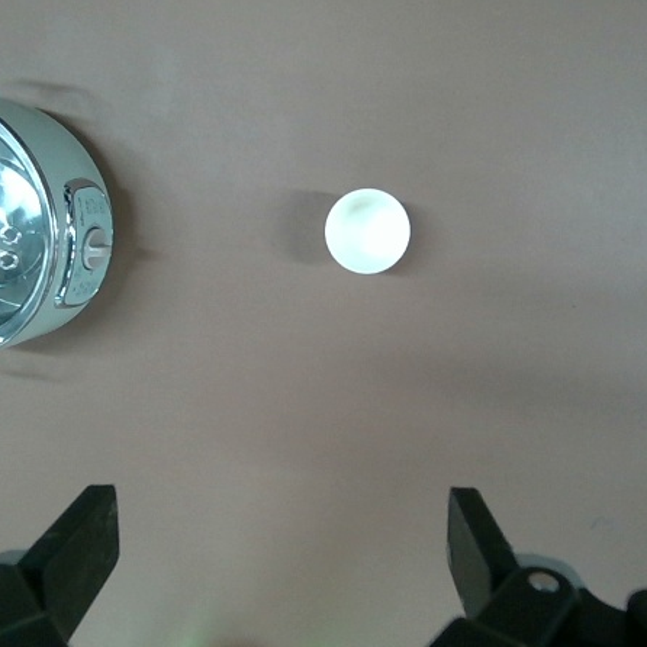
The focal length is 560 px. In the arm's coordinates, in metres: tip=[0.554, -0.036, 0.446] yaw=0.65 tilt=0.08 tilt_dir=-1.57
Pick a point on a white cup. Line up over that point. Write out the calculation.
White cup: pixel (366, 225)
Spot straight below the gripper: (328, 299)
Gap right in the image ~ 0.038 m
Gap up in the image ~ 0.079 m
Image right, in the arm's axes = (cos(yaw), sin(yaw)) = (cos(0.65), sin(0.65)) = (0.796, 0.605)
Image up, in the arm's axes = (-sin(yaw), cos(yaw)) = (-0.605, 0.796)
Move = gap right * image right + gap up * image up = 0.038 * (0.796, 0.605) + 0.079 * (-0.605, 0.796) = (-0.018, 0.086) m
New position = tip + move = (0.554, -0.036) + (-0.018, 0.086) = (0.536, 0.050) m
Length of the move = sqrt((-0.018)**2 + 0.086**2) = 0.088 m
Lined up already (within 0.02 m)? 0.088 >= 0.02, so no
